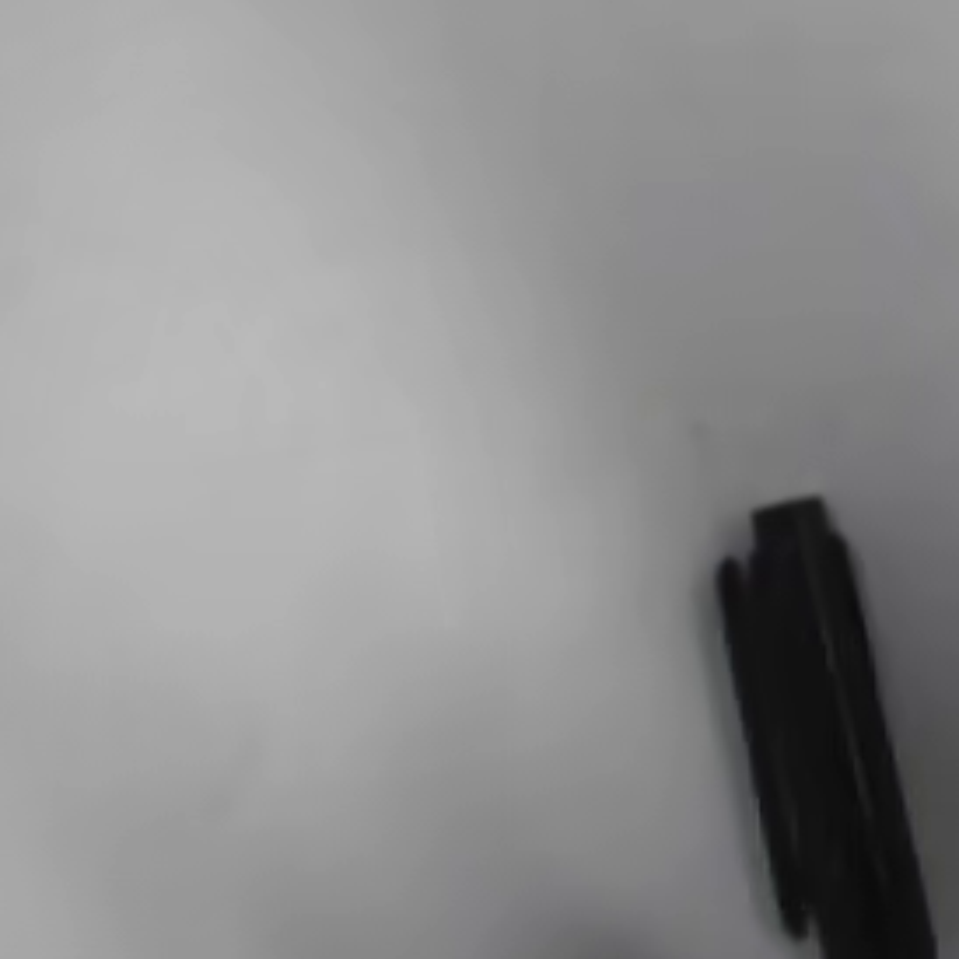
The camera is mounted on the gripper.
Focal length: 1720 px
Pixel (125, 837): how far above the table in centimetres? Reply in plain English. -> It's 0.0 cm up.
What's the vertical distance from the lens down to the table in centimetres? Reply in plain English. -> It's 17.2 cm up.
